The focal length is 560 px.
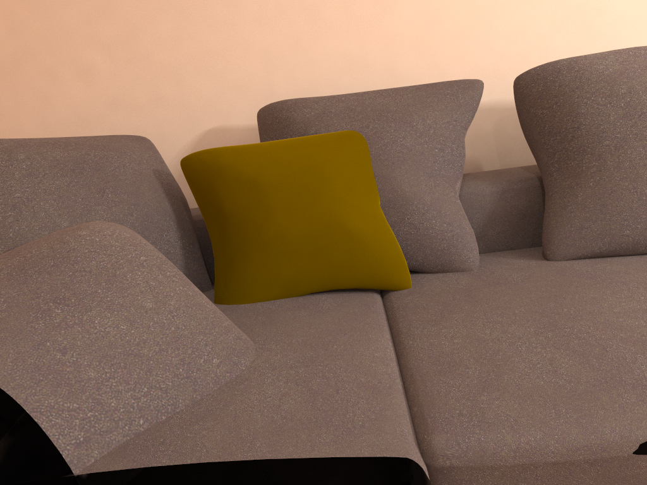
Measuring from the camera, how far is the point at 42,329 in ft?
3.14

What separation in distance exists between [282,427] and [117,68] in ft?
5.53

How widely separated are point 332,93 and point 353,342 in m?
1.19

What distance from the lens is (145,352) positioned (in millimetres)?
1021

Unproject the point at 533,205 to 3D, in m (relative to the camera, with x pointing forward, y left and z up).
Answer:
(1.78, -0.67, 0.12)

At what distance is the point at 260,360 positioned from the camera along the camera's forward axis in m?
1.18

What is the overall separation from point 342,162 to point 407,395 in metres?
0.75

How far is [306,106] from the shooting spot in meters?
1.84

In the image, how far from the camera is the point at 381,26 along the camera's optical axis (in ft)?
6.79

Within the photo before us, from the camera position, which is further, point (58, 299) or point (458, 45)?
point (458, 45)

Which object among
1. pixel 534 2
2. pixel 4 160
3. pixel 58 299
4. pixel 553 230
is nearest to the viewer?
pixel 58 299

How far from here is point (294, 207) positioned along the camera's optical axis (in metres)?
1.52

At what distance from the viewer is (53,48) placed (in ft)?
6.92

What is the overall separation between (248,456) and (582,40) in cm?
194

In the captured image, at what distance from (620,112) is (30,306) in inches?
59.8

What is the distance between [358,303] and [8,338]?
83 cm

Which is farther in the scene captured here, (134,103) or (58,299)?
(134,103)

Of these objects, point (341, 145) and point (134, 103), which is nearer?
point (341, 145)

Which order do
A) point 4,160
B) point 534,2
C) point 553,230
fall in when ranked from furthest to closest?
1. point 534,2
2. point 553,230
3. point 4,160

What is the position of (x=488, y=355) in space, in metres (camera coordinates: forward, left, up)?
(1.11, -0.33, -0.22)

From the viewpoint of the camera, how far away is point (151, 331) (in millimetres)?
1049

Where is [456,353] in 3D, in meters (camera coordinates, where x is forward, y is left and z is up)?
(1.14, -0.27, -0.23)

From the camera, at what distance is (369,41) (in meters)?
2.09
